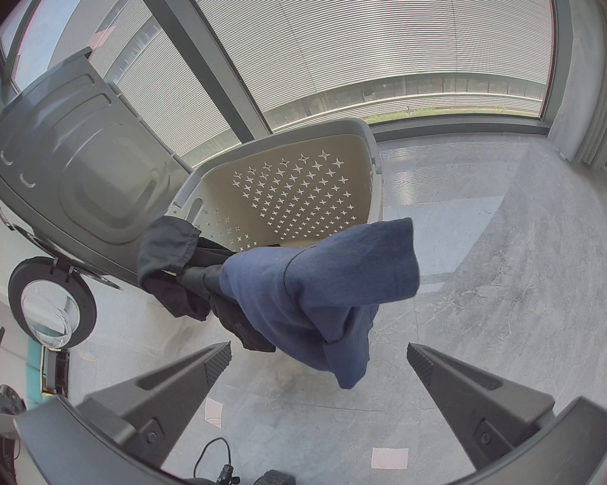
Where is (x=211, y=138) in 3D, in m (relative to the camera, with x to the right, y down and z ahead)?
(-0.473, -0.531, 0.848)

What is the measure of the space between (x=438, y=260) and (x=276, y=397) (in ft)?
1.789

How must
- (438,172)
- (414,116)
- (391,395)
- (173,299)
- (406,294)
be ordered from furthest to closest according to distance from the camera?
(414,116) → (438,172) → (391,395) → (173,299) → (406,294)

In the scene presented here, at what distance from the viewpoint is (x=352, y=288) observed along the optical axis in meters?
0.132

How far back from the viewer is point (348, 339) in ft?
0.528

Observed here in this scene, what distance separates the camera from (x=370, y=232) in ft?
0.442

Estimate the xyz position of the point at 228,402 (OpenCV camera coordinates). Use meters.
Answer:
(-0.225, 0.460, 0.422)

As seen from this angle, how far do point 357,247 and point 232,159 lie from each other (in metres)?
0.338

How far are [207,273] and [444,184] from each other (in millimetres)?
698

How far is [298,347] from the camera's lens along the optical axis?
0.586 ft

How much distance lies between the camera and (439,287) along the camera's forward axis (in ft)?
1.261

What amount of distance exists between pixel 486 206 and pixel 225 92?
93.5cm

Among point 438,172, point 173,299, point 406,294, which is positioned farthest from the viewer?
point 438,172

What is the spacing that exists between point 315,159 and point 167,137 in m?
1.017

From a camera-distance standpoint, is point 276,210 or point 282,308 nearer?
point 282,308

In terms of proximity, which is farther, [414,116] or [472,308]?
[414,116]

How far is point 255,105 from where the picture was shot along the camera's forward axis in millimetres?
711

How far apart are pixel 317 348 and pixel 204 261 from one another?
0.237m

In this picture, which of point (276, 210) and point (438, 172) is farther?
point (438, 172)

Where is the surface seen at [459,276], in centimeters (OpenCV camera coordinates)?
(38.1, 8.2, 37.5)

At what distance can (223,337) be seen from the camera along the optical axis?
1.768 feet

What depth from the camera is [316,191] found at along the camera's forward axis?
39.6 centimetres

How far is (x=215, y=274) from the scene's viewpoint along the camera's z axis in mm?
227
